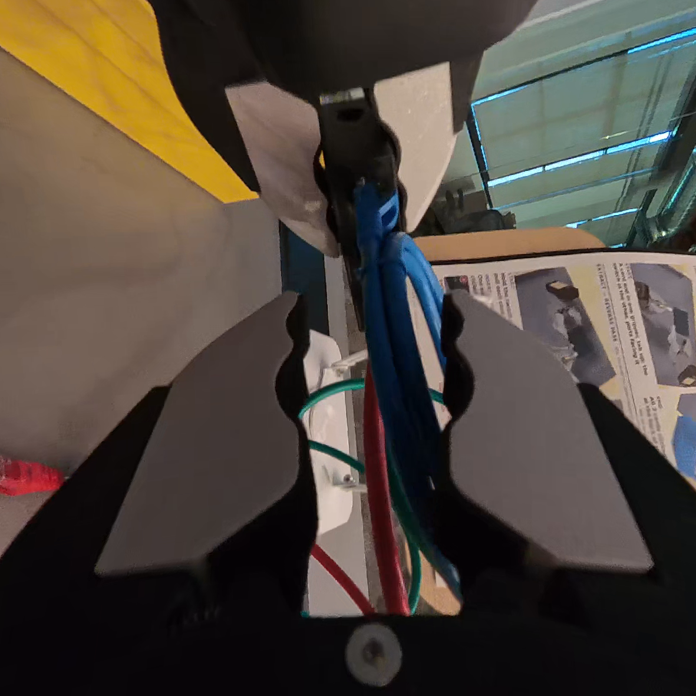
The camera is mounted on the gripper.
1. What's the depth to the spot at (x=75, y=230), in inches?
12 inches
2. checking depth order, the spot at (x=342, y=481) or the spot at (x=361, y=668) nearer the camera?
The spot at (x=361, y=668)
3. Let me know the depth of the spot at (x=398, y=309). Use inches.
5 inches
4. Checking: how far is the spot at (x=196, y=546) from my camera right now, in inches?
3 inches
5. How far is the spot at (x=196, y=546) away from the spot at (x=75, y=230), in inches?
12 inches
6. What's the depth of the spot at (x=122, y=277) in this frame, in inches?
13 inches
7. What's the length of the vector from the spot at (x=122, y=277) to the spot at (x=398, y=309), in inches?
11 inches
